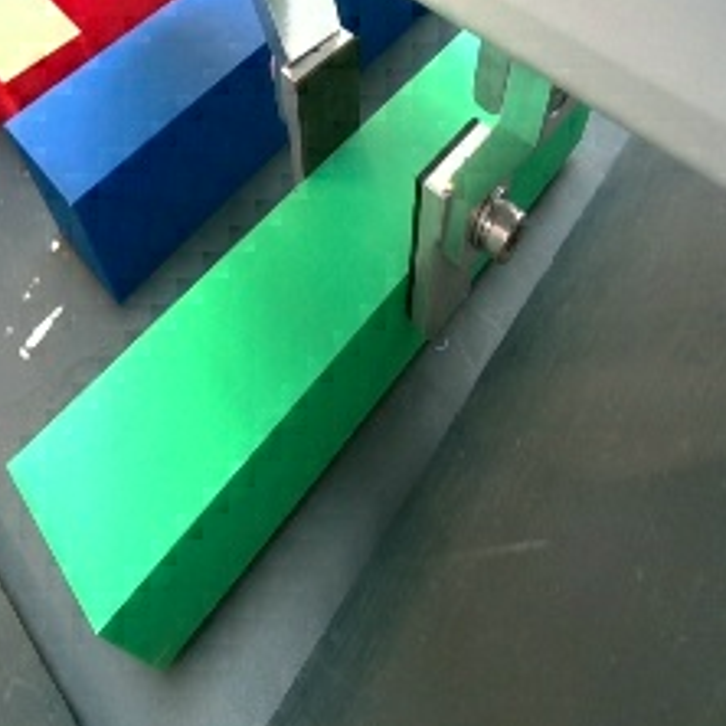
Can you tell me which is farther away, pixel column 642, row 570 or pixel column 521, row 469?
pixel column 521, row 469
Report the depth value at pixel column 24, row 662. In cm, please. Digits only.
11.7
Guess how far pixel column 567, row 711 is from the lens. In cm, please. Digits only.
8.0
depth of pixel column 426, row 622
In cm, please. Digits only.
10.9
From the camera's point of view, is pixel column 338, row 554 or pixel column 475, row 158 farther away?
pixel column 338, row 554
